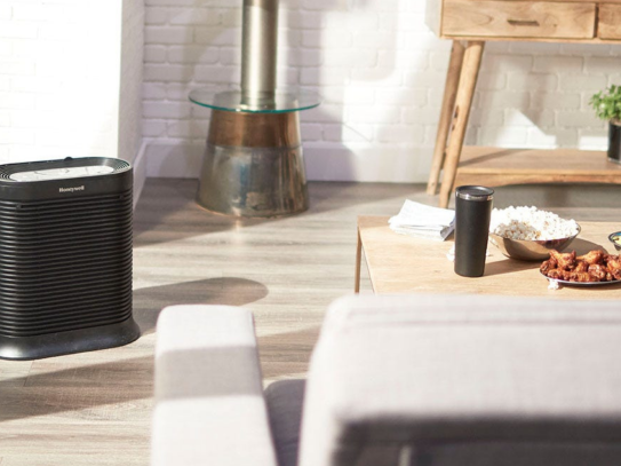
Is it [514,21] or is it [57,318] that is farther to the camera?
[514,21]

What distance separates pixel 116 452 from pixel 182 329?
98 cm

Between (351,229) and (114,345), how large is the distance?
54.2 inches

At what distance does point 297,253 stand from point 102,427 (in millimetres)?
1394

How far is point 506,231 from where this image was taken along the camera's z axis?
236 cm

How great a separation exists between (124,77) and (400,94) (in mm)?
1373

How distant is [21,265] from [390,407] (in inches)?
78.8

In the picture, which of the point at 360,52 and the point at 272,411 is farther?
the point at 360,52

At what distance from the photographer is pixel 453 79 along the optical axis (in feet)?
14.1

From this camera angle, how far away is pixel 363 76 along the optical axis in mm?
4542

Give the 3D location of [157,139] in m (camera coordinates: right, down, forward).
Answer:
(-0.69, -0.42, 4.62)

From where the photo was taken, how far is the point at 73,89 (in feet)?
11.7

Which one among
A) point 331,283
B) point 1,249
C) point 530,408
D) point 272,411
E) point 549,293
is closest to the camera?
point 530,408

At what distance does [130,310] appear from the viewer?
2810 millimetres

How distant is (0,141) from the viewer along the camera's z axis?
11.7ft

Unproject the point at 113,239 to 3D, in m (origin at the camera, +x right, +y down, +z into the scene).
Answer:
(-0.51, 0.02, 2.67)

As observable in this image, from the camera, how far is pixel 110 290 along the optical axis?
8.89ft

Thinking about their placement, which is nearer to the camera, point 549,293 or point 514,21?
point 549,293

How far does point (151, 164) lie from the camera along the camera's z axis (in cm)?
462

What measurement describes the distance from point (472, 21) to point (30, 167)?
72.5 inches

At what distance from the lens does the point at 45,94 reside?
3552 millimetres

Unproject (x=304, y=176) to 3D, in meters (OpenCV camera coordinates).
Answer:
(-0.02, -0.23, 4.11)

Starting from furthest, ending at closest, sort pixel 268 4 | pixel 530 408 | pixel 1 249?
1. pixel 268 4
2. pixel 1 249
3. pixel 530 408
